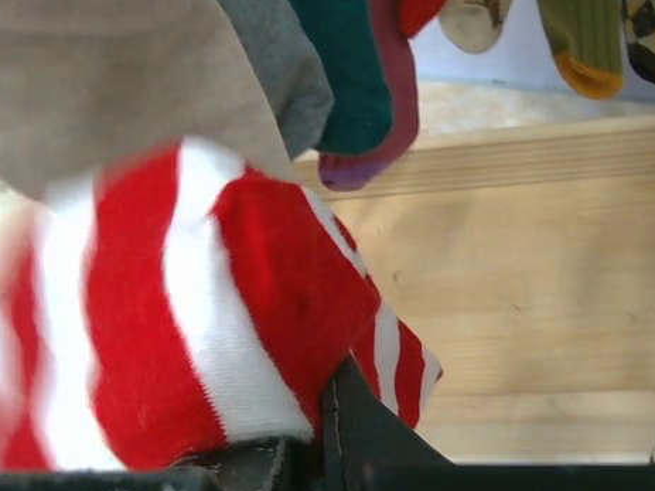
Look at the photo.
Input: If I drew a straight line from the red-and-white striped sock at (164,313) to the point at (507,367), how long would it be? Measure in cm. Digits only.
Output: 33.4
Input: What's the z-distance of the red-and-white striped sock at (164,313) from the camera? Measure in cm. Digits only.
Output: 9.9
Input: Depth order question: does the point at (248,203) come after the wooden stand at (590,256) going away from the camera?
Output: no
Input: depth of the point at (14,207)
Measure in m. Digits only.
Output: 0.594
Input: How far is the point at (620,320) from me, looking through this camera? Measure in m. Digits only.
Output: 0.396
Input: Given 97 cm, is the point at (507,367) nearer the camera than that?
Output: yes
